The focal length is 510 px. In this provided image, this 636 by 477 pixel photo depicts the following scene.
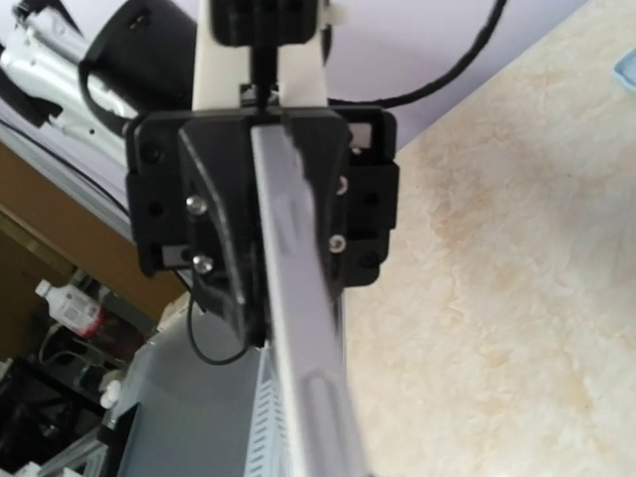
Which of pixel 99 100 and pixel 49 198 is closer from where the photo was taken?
pixel 99 100

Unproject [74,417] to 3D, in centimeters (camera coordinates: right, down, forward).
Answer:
(-163.3, 122.4, 316.3)

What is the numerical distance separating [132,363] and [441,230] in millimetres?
698

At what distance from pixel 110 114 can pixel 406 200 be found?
349mm

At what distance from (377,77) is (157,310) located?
1.313m

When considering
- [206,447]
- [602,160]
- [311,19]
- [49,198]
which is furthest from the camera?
[49,198]

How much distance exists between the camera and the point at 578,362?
0.287 metres

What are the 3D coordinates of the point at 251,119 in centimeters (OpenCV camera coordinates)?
(-2.0, -3.9, 16.3)

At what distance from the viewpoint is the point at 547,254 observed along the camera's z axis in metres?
0.363

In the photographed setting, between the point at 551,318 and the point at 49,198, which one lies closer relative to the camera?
the point at 551,318

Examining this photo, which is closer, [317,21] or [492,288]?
[317,21]

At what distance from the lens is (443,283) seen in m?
0.434

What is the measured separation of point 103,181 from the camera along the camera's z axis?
74.8 cm

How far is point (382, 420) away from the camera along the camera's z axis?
1.256 ft

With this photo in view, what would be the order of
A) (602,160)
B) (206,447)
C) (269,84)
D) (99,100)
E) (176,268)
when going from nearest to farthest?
(269,84), (176,268), (99,100), (602,160), (206,447)

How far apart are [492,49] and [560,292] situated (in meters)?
0.413

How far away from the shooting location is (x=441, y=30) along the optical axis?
61.5cm

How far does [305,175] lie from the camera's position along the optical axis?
0.457 ft

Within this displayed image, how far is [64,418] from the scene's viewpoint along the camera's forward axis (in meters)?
3.129

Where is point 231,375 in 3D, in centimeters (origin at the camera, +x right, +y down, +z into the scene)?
(-10.1, 16.8, 60.8)

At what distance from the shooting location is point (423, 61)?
64.0 cm

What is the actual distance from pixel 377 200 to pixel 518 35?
539mm

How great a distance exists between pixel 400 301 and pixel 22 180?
146.1cm
